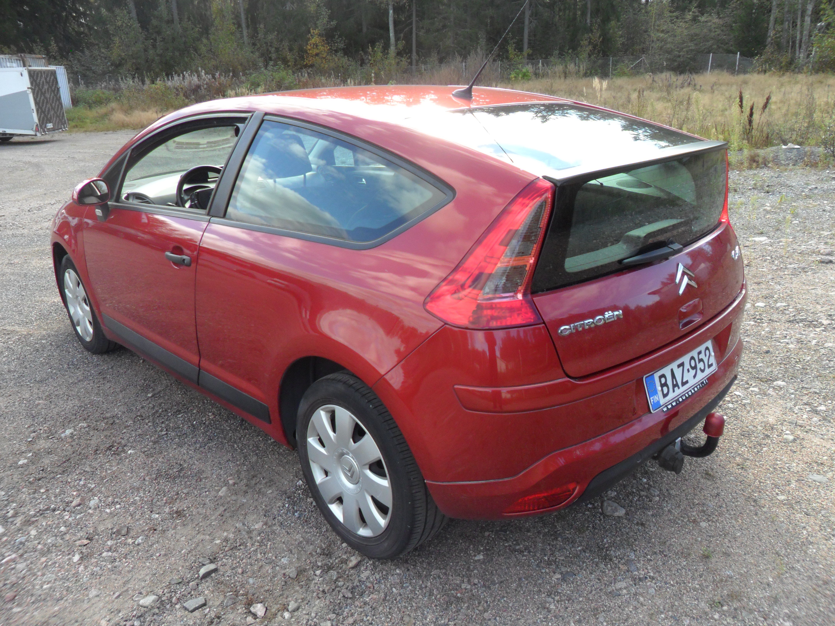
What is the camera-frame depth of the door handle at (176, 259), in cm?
264.2
